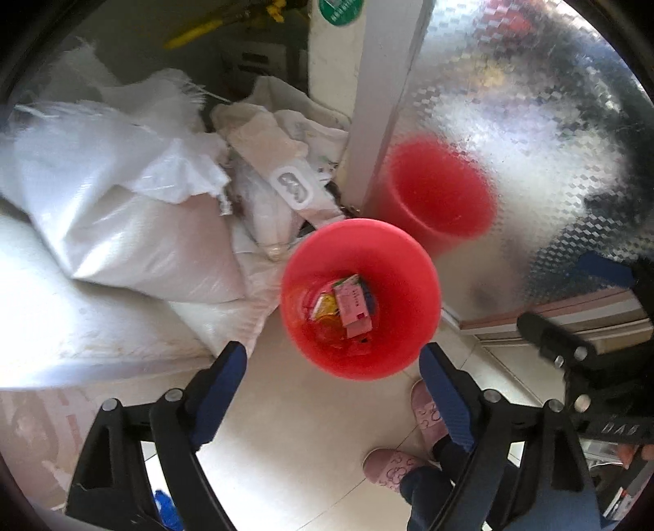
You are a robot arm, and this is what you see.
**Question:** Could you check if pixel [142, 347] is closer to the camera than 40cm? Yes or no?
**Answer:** Yes.

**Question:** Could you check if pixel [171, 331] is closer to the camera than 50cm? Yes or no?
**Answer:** Yes.

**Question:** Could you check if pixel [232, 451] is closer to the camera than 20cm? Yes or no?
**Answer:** No.

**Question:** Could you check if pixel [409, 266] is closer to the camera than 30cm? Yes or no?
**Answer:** No.

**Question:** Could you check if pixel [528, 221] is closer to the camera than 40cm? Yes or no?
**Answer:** Yes.

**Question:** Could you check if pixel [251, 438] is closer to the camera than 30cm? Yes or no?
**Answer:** No.

